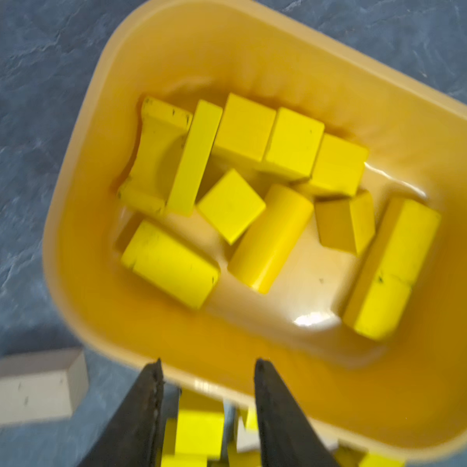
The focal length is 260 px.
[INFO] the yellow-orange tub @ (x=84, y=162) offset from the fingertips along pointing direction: 0.06 m.
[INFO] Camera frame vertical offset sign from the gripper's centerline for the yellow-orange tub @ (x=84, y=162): Up.
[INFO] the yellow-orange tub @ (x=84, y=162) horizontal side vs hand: Left.
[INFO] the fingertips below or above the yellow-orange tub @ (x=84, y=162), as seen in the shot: Below.
